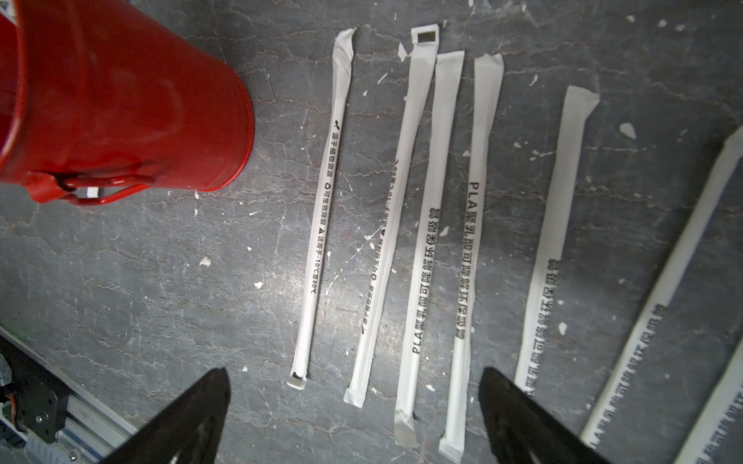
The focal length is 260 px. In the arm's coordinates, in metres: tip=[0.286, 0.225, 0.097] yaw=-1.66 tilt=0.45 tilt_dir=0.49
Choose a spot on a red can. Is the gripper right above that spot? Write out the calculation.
Red can: at (125, 110)
Spot straight below the gripper: (391, 299)
Offset right in the picture ≈ -0.105 m
Offset up in the picture ≈ 0.097 m
Picture right, in the arm's axes = (cos(yaw), sin(yaw)) = (cos(-1.66), sin(-1.66)) = (-0.089, -0.996)
Picture up, in the arm's axes = (-sin(yaw), cos(yaw)) = (0.996, -0.089)
Move = offset right × picture right + offset up × picture up = -0.105 × (-0.089, -0.996) + 0.097 × (0.996, -0.089) = (0.106, 0.096) m
New position = tip + move = (0.286, 0.225) + (0.106, 0.096) = (0.392, 0.321) m
Length of the move = √(0.106² + 0.096²) = 0.143 m
Lined up (within 0.02 m)? 0.143 ≥ 0.02, so no
